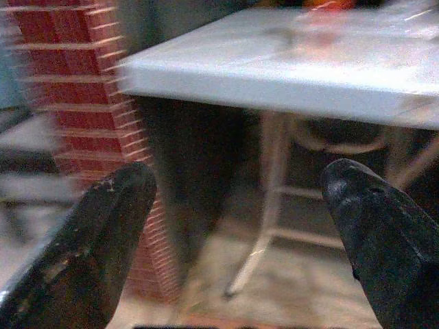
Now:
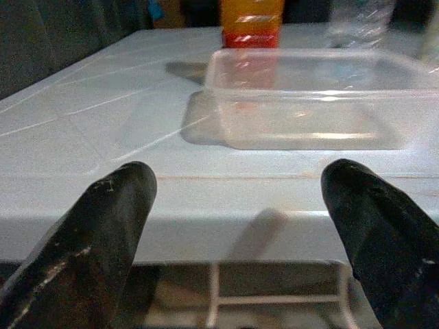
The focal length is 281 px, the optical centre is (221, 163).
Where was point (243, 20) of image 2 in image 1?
out of view
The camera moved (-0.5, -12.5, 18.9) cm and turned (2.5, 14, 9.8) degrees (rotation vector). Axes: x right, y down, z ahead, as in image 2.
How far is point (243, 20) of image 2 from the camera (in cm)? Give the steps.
In image 1: out of view, so can't triangulate
Depth ≈ 25.8 cm
